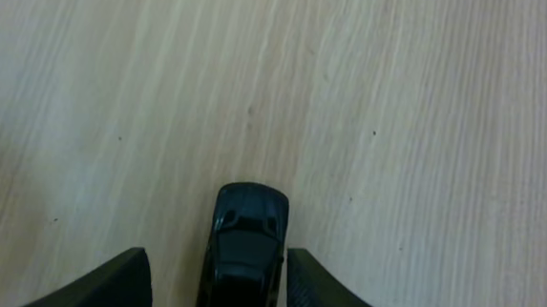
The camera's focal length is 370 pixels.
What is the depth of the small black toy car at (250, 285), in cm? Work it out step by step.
Actual size ≈ 2.7 cm
Edges: (201, 278), (278, 289)
Apparent size = √((278 − 201)² + (289 − 278)²) = 78 px
Distance = focal length × actual size ÷ apparent size = 370 × 2.7 ÷ 78 = 12.8 cm
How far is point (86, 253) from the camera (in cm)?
14.2
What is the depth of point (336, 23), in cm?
16.2
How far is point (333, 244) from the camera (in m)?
0.147
